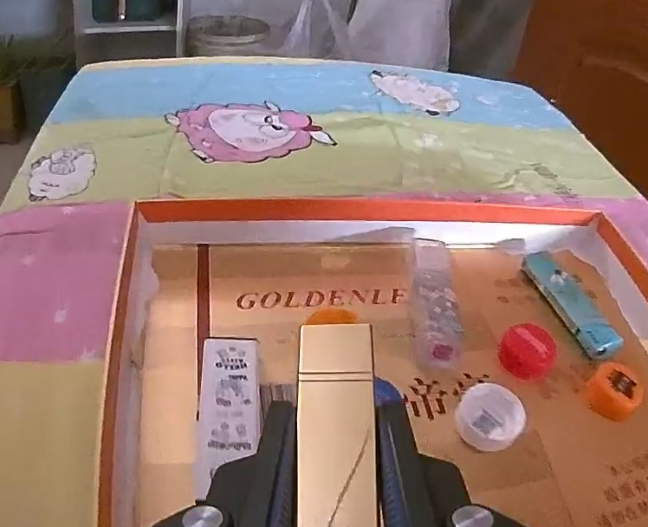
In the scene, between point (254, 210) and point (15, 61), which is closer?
point (254, 210)

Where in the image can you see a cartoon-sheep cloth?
(103, 298)

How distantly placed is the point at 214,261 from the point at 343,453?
0.195 meters

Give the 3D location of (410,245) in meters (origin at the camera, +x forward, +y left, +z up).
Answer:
(0.315, -0.051, 0.011)

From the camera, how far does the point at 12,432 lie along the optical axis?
0.626 ft

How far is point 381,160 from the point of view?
400 millimetres

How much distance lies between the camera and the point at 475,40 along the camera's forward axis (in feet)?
4.802

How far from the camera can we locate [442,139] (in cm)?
44.1

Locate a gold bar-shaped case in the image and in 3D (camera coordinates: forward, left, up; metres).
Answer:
(337, 454), at (0.108, -0.003, -0.040)

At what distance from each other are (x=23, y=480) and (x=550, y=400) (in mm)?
242

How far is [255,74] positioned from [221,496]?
1.588ft

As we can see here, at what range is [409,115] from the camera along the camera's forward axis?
18.58 inches

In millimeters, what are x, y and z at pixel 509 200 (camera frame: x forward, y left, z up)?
(386, -141, 48)

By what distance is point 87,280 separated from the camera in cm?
26.5

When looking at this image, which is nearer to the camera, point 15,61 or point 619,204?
point 619,204

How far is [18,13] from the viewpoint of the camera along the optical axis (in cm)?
147.9

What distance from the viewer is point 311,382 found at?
0.119 metres

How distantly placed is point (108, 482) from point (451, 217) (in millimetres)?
235
